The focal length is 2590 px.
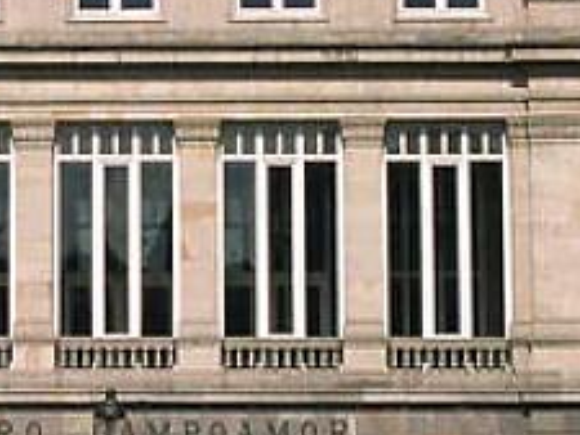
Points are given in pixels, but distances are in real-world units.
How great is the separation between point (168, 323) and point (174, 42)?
483 cm

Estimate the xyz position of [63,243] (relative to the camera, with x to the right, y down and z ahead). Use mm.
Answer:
(-3878, 438, 44181)

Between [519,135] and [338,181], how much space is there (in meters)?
3.22

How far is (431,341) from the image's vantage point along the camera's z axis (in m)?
44.1

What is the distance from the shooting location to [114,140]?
44.8 m

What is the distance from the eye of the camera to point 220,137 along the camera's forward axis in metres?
44.7

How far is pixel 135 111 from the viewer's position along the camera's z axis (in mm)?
44553

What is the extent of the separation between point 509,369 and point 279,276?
418 centimetres

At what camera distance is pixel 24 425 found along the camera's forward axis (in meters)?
43.5

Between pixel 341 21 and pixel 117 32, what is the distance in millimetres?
3892

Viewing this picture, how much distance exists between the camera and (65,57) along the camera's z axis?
146 feet

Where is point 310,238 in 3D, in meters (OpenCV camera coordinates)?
(0.35, 0.35, 44.41)

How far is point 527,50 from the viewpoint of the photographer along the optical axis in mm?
44809

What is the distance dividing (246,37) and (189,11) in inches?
44.9

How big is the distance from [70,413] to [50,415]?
35 cm

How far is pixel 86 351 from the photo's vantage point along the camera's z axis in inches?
1728

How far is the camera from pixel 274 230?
44.4 metres

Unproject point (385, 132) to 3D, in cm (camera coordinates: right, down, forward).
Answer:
(163, -146, 4487)
